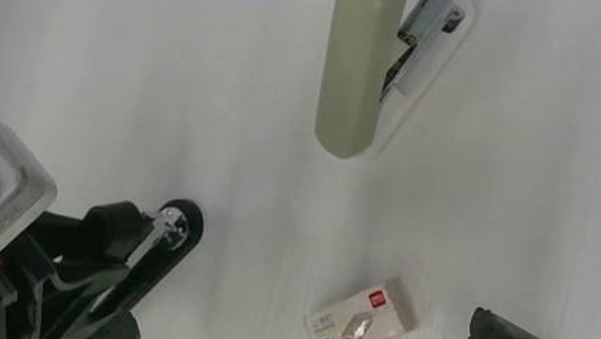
the small beige staple box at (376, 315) lateral position vs fingertips ... right: 37 mm
fingertip plane to the small beige staple box ... 89 mm
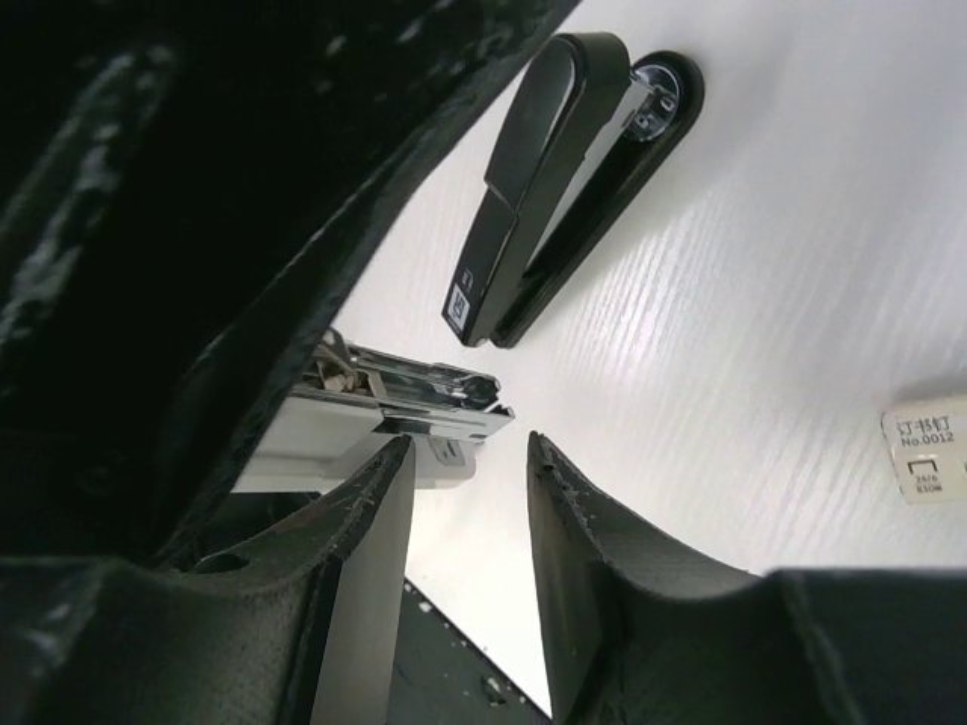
the stapler at (593, 124) lateral position vs fingertips ... right: 43 mm
fingertip plane to the stapler at (593, 124) ... 119 mm
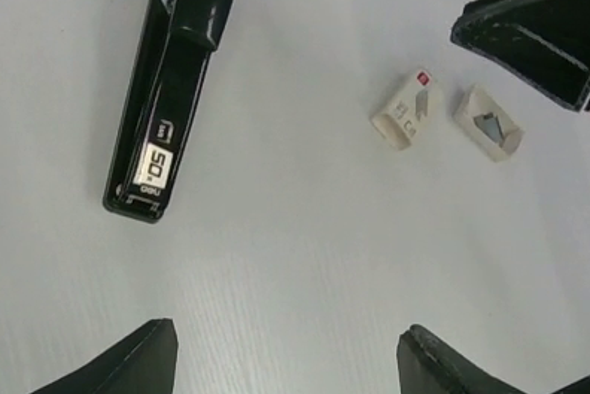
the small cream staple box at (413, 106) lateral position vs fingertips ... right: 87 mm
fingertip plane to the small cream staple box at (413, 106) ... 257 mm
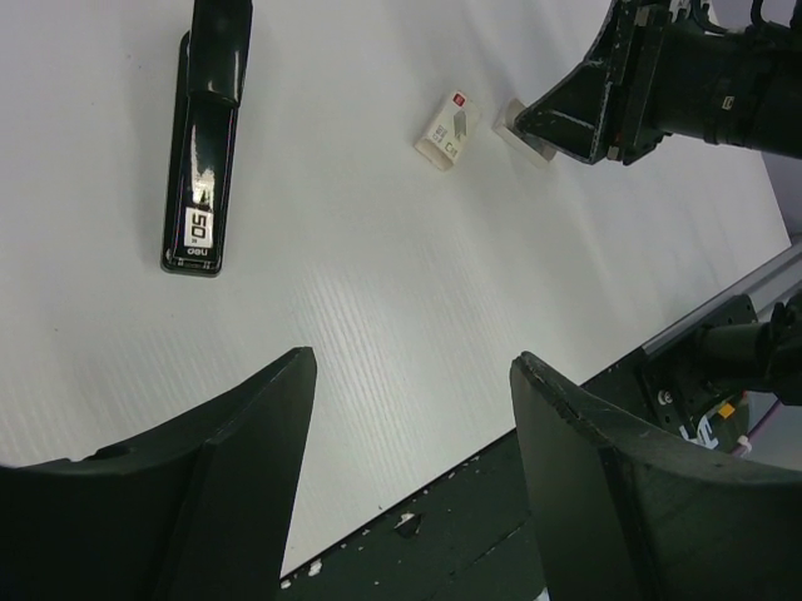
the small cream staple box at (446, 137) lateral position vs fingertips ... right: 25 mm
fingertip plane to the small cream staple box at (446, 137) ... 237 mm
